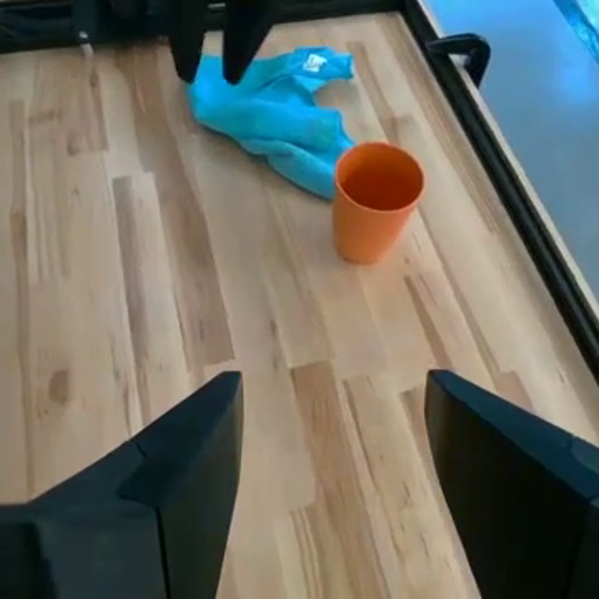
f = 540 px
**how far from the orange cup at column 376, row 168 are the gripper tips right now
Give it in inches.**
around 16.7 inches

